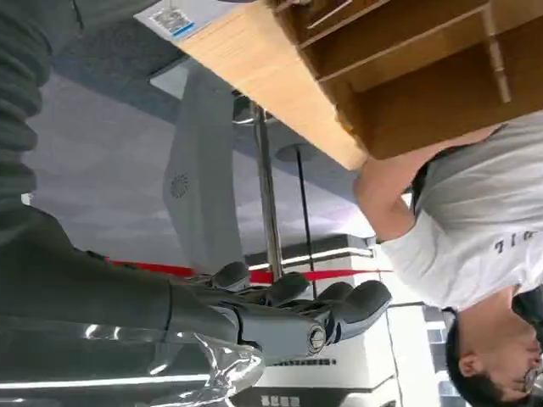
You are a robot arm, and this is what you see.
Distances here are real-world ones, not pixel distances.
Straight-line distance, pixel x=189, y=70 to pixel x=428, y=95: 55 inches.
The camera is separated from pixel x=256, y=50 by 14 inches.
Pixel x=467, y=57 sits 10 inches from the camera.
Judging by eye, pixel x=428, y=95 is 10 inches from the camera.
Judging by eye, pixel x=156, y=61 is 58 inches from the camera.
